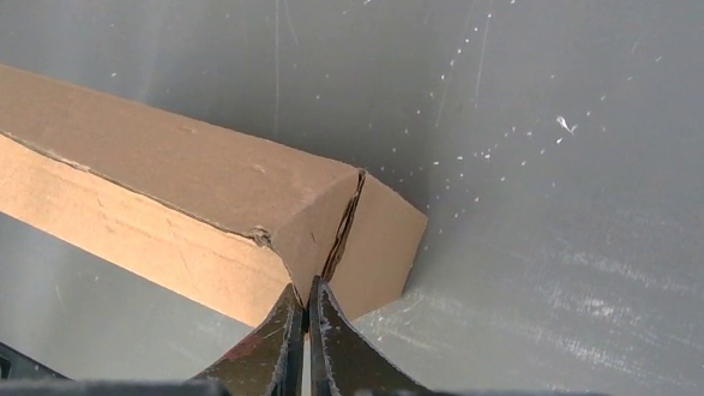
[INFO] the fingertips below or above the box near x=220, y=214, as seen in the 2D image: Below.
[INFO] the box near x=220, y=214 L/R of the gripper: Left.
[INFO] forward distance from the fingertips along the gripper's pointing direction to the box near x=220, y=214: 2.2 cm.
